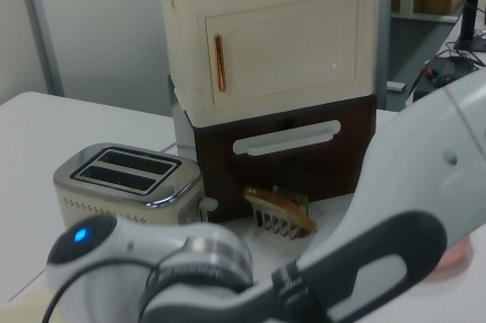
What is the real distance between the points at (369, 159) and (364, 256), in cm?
8.7
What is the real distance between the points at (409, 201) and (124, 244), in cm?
23.7
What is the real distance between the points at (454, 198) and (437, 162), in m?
0.03
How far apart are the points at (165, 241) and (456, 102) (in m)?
0.26
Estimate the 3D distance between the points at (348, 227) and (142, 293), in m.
0.20
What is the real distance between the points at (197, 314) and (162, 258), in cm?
9.3
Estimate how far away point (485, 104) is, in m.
0.50
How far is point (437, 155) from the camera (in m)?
0.50
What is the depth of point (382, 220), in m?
0.49
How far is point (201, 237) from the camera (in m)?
0.60
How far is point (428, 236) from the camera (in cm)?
49.1
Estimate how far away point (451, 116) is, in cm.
51.0
